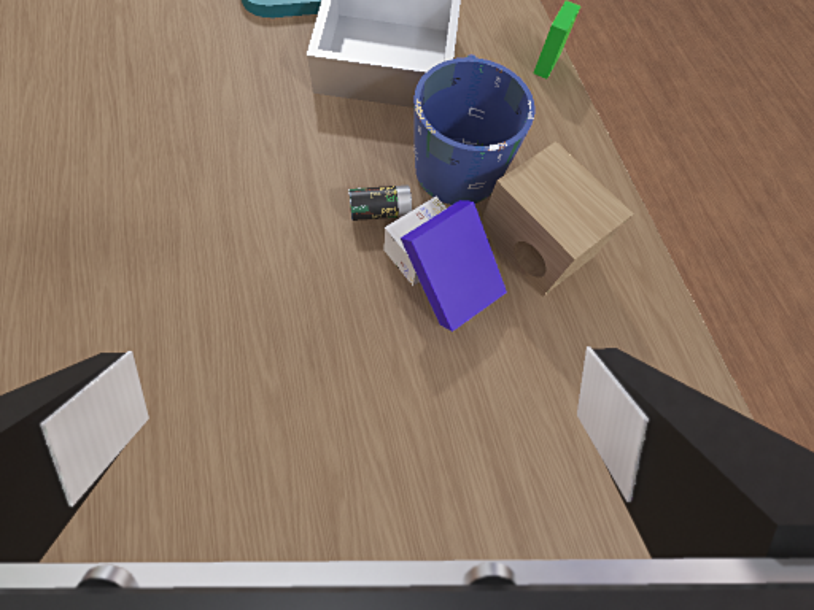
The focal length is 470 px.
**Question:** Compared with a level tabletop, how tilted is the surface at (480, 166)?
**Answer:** 86°

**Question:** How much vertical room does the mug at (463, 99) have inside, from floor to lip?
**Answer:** 3 inches

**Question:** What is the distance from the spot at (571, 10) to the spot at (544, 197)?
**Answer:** 9 inches

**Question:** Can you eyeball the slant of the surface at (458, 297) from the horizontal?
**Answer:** 43°

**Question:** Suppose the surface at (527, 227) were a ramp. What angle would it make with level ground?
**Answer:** 90°

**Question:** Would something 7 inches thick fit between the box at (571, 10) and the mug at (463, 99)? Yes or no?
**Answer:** No

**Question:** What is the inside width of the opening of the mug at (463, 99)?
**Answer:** 3 inches

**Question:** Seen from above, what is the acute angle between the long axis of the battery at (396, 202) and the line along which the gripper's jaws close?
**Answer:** 7°

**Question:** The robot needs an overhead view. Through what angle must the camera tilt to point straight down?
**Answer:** 22°

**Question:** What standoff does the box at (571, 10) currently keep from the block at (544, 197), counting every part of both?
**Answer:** 6 inches

